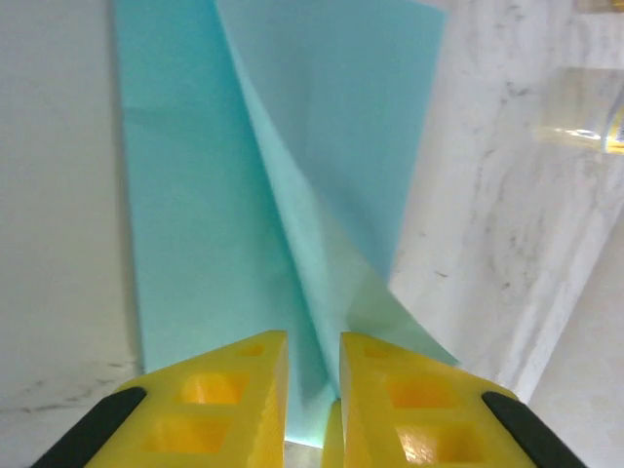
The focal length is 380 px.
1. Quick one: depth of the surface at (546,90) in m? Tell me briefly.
I'd estimate 0.206 metres.
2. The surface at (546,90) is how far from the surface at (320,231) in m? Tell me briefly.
Close to 0.176 metres.
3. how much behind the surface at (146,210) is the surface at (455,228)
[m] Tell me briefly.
Something like 0.106 metres.
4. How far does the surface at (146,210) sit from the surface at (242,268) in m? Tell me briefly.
That's roughly 0.031 metres.
